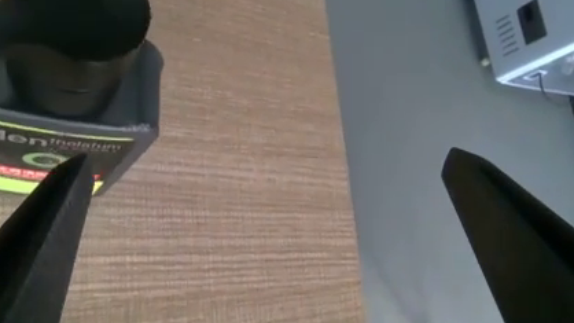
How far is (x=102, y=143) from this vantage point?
13.8cm

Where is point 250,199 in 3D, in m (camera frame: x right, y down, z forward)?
(-0.022, 0.023, 0.266)

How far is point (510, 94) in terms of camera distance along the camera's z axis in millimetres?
1897

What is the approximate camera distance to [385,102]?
1487mm

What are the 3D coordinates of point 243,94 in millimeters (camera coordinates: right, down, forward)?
(-28, -42, 285)

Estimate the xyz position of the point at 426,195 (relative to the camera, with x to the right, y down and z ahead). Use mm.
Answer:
(433, 110, 1470)

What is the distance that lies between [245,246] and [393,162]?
4.022 feet

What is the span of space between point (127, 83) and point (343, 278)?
20.1 cm

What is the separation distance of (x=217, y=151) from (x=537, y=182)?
73.11 inches

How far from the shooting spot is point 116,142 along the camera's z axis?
13.8 cm

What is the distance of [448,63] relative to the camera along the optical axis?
5.663 ft

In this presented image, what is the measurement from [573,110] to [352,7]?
4.026ft

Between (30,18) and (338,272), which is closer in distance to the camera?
(30,18)

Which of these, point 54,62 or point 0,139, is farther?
point 0,139

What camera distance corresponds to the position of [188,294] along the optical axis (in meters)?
0.229

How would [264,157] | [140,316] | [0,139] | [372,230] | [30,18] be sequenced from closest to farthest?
1. [30,18]
2. [0,139]
3. [140,316]
4. [264,157]
5. [372,230]

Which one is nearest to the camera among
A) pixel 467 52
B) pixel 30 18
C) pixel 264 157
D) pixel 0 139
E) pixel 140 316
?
pixel 30 18

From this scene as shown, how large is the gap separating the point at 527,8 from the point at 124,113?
5.946 feet

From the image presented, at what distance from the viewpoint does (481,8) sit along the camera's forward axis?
5.812 feet

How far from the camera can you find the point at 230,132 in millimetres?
271

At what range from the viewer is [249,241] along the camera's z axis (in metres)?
0.258

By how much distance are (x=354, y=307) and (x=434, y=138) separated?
1365mm

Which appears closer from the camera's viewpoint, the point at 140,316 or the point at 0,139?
the point at 0,139
